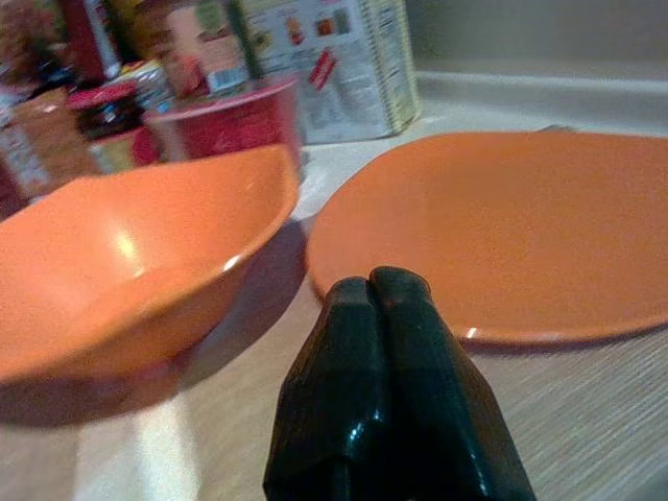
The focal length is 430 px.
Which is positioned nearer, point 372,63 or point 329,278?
point 329,278

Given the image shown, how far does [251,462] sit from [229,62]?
0.307m

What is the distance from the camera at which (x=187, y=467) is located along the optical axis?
14.0cm

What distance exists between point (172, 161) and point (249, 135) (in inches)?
2.86

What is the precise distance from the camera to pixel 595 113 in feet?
1.065

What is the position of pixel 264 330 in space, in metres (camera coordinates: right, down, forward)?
(-0.033, 0.037, 0.193)

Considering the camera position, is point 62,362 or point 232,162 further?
point 232,162

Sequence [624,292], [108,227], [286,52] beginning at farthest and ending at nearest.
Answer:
[286,52] → [108,227] → [624,292]

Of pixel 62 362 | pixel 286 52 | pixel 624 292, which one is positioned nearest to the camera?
pixel 62 362

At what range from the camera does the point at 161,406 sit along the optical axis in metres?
0.166

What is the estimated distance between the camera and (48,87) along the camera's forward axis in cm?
37.3

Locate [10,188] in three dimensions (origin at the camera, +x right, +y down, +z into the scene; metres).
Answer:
(-0.298, -0.056, 0.381)

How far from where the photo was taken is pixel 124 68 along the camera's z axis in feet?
1.310

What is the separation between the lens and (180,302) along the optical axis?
0.132 metres

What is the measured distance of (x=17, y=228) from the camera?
22.9cm

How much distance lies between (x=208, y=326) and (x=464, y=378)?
0.141m

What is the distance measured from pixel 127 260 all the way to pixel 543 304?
0.222 m

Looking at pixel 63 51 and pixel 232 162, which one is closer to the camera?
pixel 232 162

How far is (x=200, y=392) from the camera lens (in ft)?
0.551

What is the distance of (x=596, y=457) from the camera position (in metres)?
0.116

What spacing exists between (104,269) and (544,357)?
22.8 centimetres

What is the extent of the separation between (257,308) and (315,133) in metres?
0.286

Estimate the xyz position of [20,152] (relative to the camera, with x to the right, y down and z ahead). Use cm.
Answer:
(-28.3, -8.6, 37.1)
